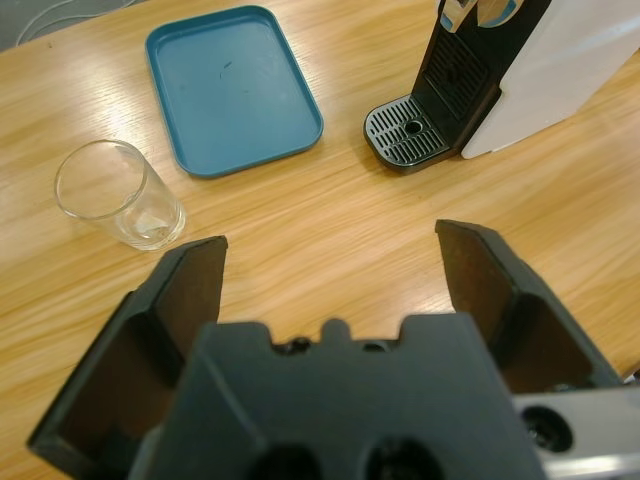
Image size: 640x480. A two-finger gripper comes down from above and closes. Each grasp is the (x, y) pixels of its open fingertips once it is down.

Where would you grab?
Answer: [[73, 228], [154, 156]]

